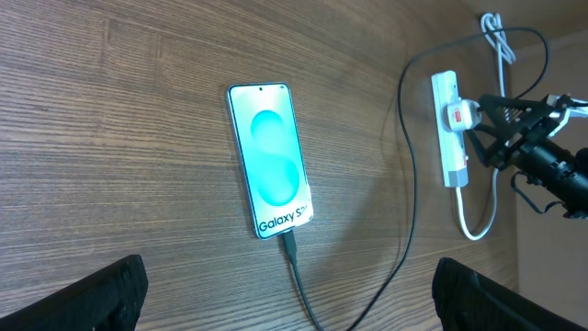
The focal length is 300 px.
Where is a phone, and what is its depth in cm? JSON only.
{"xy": [260, 101], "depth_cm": 28.3}
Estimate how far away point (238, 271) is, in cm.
27.0
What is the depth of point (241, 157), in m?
0.275
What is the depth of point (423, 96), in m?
0.497
